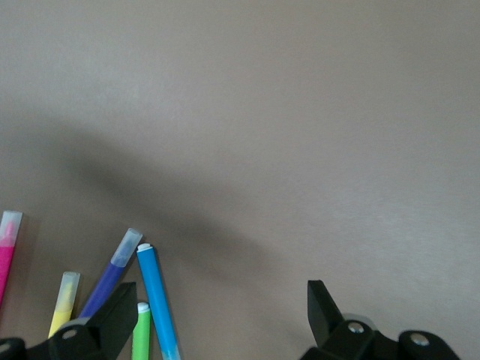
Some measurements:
The TCP reaches the purple marker seen at column 103, row 288 after a tool-frame translation of 11.8 cm to the left, 5.3 cm down and 10.2 cm forward.
Measured from the fingertips, the blue marker seen at column 148, row 266 is 12.8 cm away.
Distance from the claw tips to the pink marker seen at column 12, row 217 is estimated at 26.1 cm.
